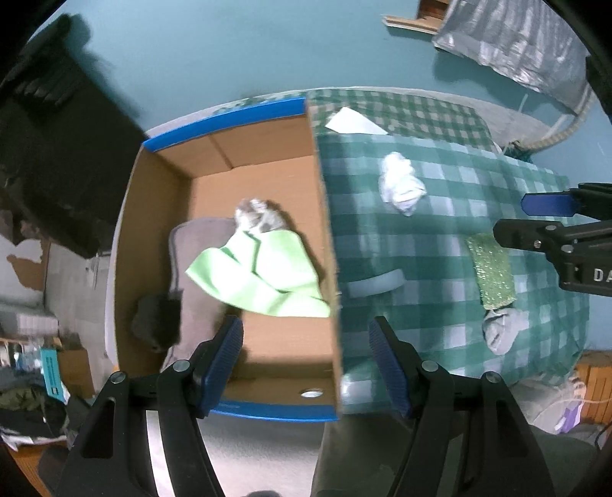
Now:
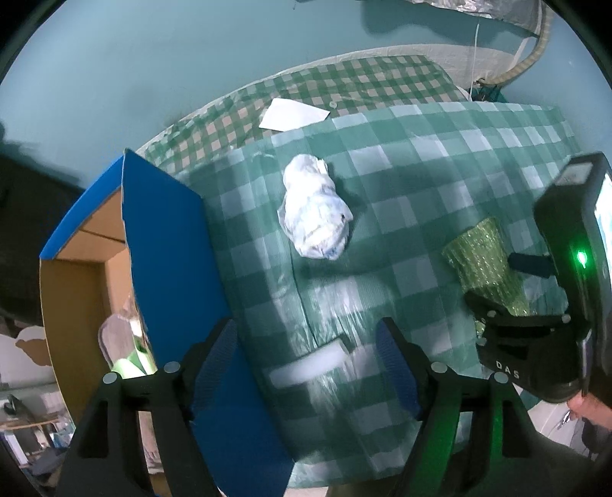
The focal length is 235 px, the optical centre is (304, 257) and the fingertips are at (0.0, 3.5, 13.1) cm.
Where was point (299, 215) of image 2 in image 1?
[398, 182]
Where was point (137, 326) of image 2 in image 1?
[247, 223]
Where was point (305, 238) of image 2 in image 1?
[400, 194]
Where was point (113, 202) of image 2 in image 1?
[271, 125]
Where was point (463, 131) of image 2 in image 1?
[491, 172]
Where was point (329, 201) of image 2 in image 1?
[416, 180]
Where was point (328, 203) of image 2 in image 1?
[416, 181]
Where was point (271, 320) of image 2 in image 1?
[354, 248]
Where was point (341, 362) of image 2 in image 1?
[399, 285]
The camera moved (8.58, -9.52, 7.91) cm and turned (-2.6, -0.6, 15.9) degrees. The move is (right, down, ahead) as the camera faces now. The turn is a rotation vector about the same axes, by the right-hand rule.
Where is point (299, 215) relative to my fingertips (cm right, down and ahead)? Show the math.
Same point in image 1: (398, 182)
Lens distortion: too large to triangulate
Estimated depth ~ 16.1 cm
Right of the camera = (x - centre x) * depth / focal length = (299 - 304) * 16.1 / 235 = -0.3 cm
Down from the camera = (y - centre y) * depth / focal length = (215 - 257) * 16.1 / 235 = -2.9 cm
Offset = (right, down, depth) - fingertips = (-0.3, -2.9, 16.1) - (0.0, 3.5, 13.1) = (-0.3, -6.4, 3.0) cm
Between the fingers? no
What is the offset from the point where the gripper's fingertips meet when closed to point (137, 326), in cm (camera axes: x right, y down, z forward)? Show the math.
Same point in image 1: (247, 223)
Lens distortion: too large to triangulate
Estimated depth ~ 17.1 cm
Right of the camera ~ -15.5 cm
Down from the camera ~ 6.4 cm
Offset = (right, down, depth) - fingertips = (-15.5, 6.4, 17.1) - (0.0, 3.5, 13.1) = (-15.5, 2.9, 4.0) cm
Between the fingers? no
